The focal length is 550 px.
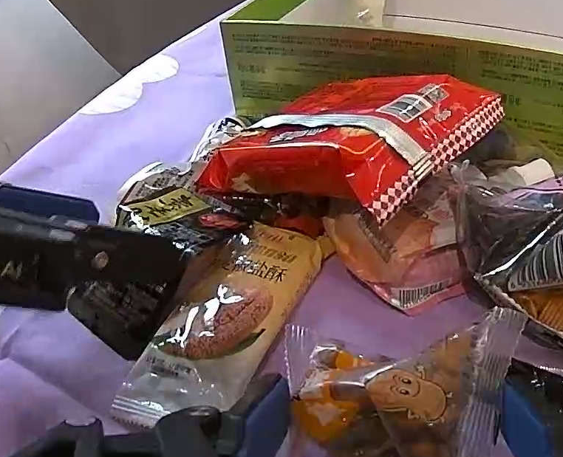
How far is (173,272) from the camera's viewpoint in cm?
20.7

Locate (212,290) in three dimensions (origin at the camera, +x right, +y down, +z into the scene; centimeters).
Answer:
(-2.8, 2.4, 21.7)

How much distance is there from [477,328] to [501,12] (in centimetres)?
35.6

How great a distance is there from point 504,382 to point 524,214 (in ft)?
0.202

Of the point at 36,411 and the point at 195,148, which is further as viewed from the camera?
the point at 195,148

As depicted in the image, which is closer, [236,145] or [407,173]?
[407,173]

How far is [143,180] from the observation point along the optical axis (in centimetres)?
27.9

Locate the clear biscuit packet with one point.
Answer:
(404, 399)

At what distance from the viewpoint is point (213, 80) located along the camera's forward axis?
390 mm

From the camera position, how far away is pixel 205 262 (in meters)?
0.228

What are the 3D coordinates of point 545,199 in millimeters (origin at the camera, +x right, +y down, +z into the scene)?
(82, -10, 158)

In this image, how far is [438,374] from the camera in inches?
5.05

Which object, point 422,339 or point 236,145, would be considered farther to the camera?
point 236,145

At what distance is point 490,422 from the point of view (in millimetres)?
121

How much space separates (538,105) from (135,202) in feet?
0.657

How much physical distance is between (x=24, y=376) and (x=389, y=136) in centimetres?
17.7

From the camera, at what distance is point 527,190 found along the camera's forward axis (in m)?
0.166

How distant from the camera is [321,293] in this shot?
22.2cm
